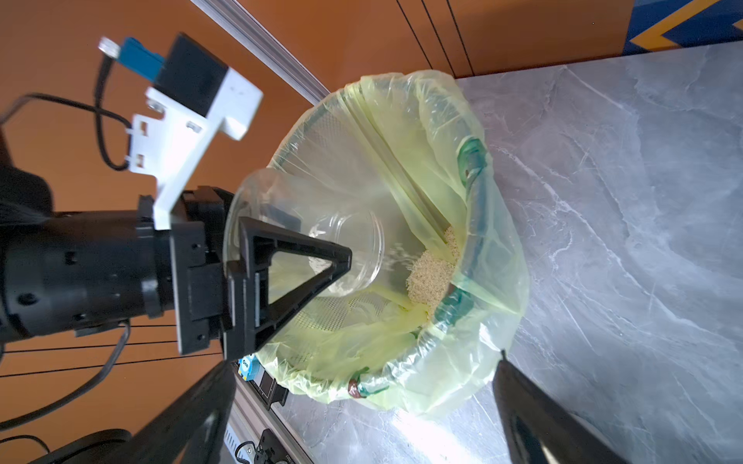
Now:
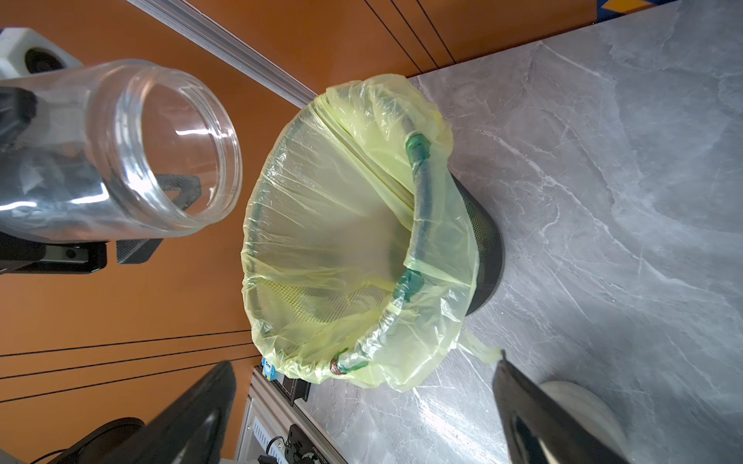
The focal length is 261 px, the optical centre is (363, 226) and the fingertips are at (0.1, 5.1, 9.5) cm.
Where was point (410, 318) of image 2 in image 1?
[449, 343]
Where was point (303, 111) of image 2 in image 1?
[329, 98]
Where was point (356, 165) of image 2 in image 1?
[375, 163]
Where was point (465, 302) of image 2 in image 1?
[507, 330]
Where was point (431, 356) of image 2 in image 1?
[462, 385]
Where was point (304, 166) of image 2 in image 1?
[319, 158]
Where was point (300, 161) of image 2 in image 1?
[315, 152]
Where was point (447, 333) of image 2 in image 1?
[484, 362]
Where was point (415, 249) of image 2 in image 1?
[469, 268]
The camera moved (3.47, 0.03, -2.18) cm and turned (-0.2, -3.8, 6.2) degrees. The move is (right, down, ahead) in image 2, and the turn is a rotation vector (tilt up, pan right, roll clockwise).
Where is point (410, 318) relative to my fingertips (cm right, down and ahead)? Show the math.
In image 1: (449, 343)
Lens distortion: small
Without the rotation = (449, 343) rotated by (0.2, 3.8, -6.2) degrees = (481, 334)
Parallax in x = 481 - 410 = 71 px
Pixels from centre = 481 - 363 = 118 px
Depth = (focal length × move right - pixels from centre × move ahead) / parallax = (261 × 3.47 - 118 × (-2.18)) / 71 = (905.67 - (-257.24)) / 71 = 1162.91 / 71 = 16.4 cm
Right of the camera ≈ 2.9 cm
Down from the camera ≈ 5.4 cm
Offset = (right, down, depth) - fingertips = (2.9, 5.4, 16.4) - (0.1, 5.1, 9.5) = (2.8, 0.3, 6.9) cm
Between the fingers? no
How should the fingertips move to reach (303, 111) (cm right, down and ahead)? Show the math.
In image 1: (329, 98)
Lens distortion: small
Without the rotation = (329, 98) rotated by (0.2, 3.8, -6.2) degrees = (333, 101)
Parallax in x = 333 - 303 = 30 px
Pixels from centre = 333 - 363 = -30 px
Depth = (focal length × move right - pixels from centre × move ahead) / parallax = (261 × 3.47 - (-30) × (-2.18)) / 30 = (905.67 - 65.4) / 30 = 840.27 / 30 = 28.0 cm
Right of the camera ≈ -6.5 cm
Down from the camera ≈ -11.5 cm
Offset = (right, down, depth) - fingertips = (-6.5, -11.5, 28.0) - (0.1, 5.1, 9.5) = (-6.6, -16.6, 18.5) cm
Between the fingers? no
